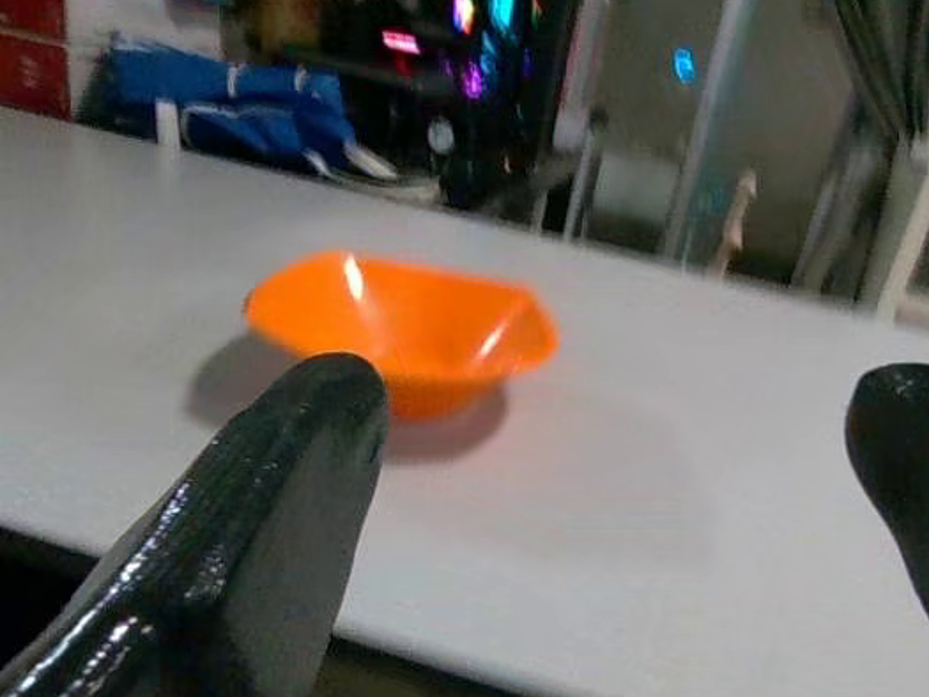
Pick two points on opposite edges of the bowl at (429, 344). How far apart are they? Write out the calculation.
True size ≈ 15.8 cm
Edges: (243, 309), (538, 366)
Size in pixels = √((538 − 243)² + (366 − 309)²) = 300 px
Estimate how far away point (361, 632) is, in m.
0.253
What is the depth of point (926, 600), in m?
0.088
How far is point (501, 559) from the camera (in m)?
0.303
